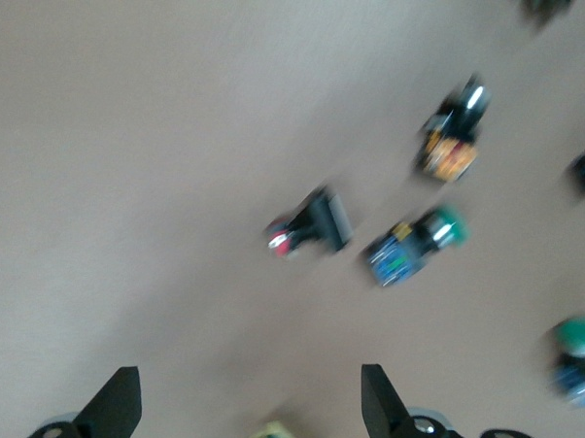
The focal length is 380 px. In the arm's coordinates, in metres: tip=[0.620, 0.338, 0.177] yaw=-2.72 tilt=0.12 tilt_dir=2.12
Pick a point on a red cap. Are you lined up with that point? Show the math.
Red cap: at (281, 243)
Spot straight below the gripper: (259, 255)
Offset right in the picture ≈ 0.020 m
Offset up in the picture ≈ 0.014 m
Picture right, in the arm's axes = (cos(yaw), sin(yaw)) = (cos(-2.72), sin(-2.72)) = (-0.912, -0.409)
Picture up, in the arm's axes = (-sin(yaw), cos(yaw)) = (0.409, -0.912)
Move = offset right × picture right + offset up × picture up = 0.020 × (-0.912, -0.409) + 0.014 × (0.409, -0.912) = (-0.013, -0.021) m
New position = tip + move = (0.620, 0.338) + (-0.013, -0.021) = (0.607, 0.317) m
Length of the move = √((-0.013)² + (-0.021)²) = 0.025 m
Lined up (within 0.02 m)? 0.025 ≥ 0.02, so no
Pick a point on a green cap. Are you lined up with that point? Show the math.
Green cap: at (455, 226)
Spot straight below the gripper: (259, 255)
Offset right in the picture ≈ 0.163 m
Offset up in the picture ≈ 0.028 m
Picture right, in the arm's axes = (cos(yaw), sin(yaw)) = (cos(-2.72), sin(-2.72)) = (-0.912, -0.409)
Picture up, in the arm's axes = (-sin(yaw), cos(yaw)) = (0.409, -0.912)
Move = offset right × picture right + offset up × picture up = 0.163 × (-0.912, -0.409) + 0.028 × (0.409, -0.912) = (-0.137, -0.092) m
New position = tip + move = (0.620, 0.338) + (-0.137, -0.092) = (0.483, 0.246) m
Length of the move = √((-0.137)² + (-0.092)²) = 0.165 m
Lined up (within 0.02 m)? 0.165 ≥ 0.02, so no
